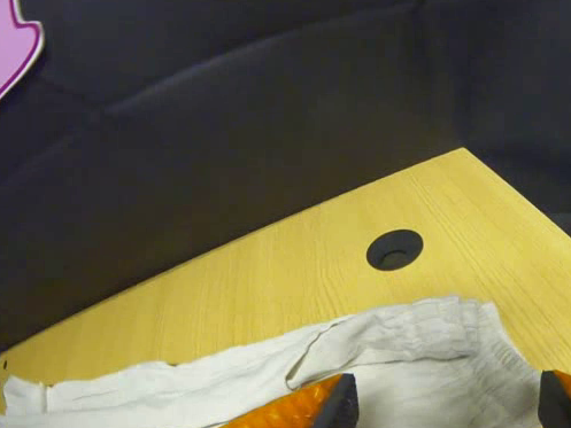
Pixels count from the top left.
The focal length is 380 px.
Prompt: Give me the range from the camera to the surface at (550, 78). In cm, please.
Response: 31.9 centimeters

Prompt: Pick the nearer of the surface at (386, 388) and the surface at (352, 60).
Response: the surface at (386, 388)

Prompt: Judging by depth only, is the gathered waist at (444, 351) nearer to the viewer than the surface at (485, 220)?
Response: yep

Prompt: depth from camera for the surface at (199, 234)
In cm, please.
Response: 47.0 centimeters

